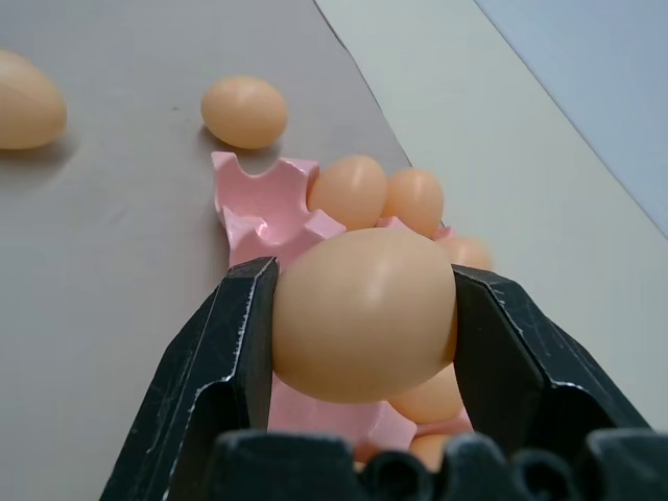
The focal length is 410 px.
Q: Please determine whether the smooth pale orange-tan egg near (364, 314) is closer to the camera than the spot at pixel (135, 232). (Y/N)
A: Y.
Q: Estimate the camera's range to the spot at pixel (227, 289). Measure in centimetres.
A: Depth: 7.8 centimetres.
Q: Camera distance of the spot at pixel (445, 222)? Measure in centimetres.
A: Around 30.4 centimetres.
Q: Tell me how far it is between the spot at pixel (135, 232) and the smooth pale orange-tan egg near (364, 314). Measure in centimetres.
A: They're about 14.6 centimetres apart.
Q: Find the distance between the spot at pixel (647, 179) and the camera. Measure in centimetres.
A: I'd estimate 49.3 centimetres.
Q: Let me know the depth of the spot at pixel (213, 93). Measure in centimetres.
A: About 22.1 centimetres from the camera.
